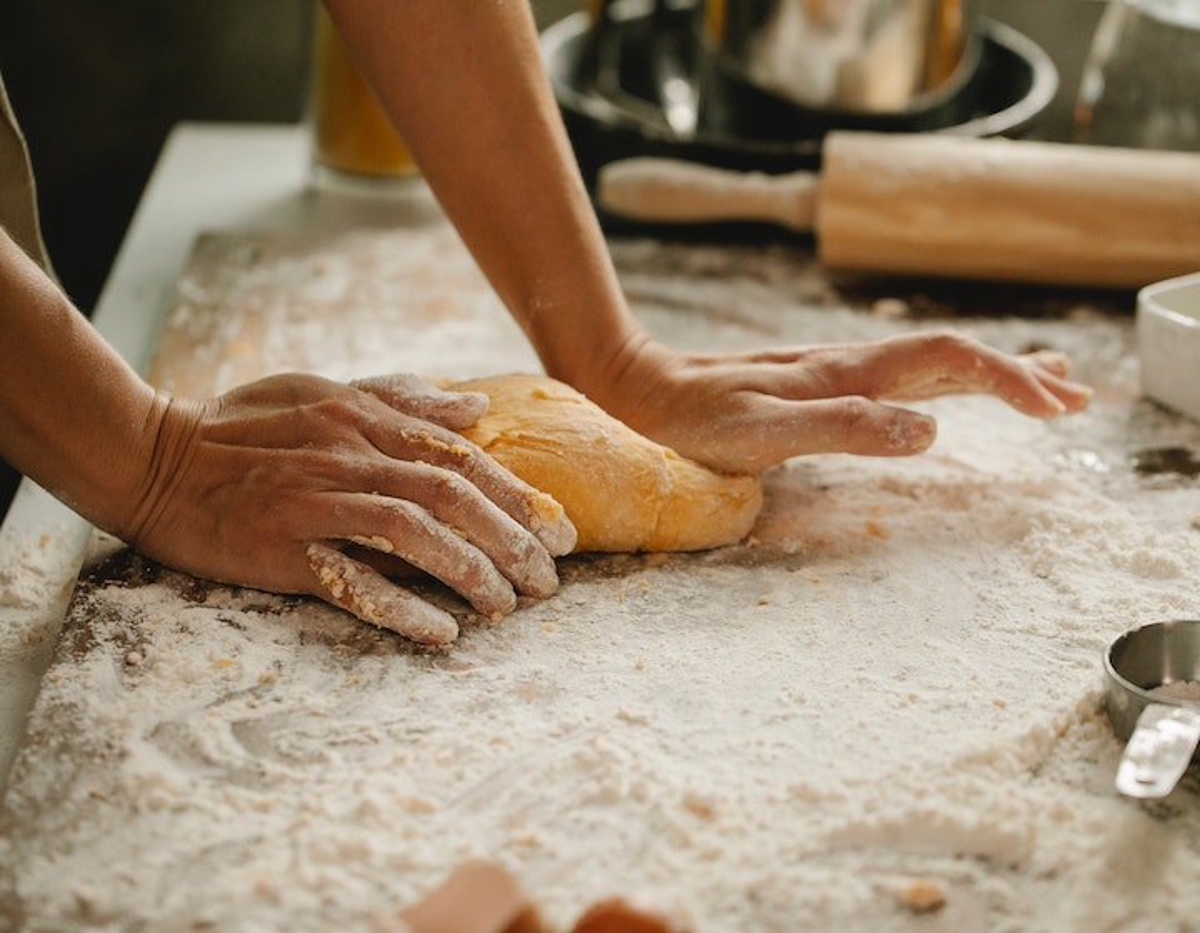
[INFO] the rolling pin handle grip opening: 2.8 centimetres.
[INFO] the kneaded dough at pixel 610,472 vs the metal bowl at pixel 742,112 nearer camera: The kneaded dough.
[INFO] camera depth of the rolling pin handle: 103.3 centimetres.
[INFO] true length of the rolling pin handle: 10.7 centimetres.
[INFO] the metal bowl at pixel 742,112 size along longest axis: 26.2 centimetres.
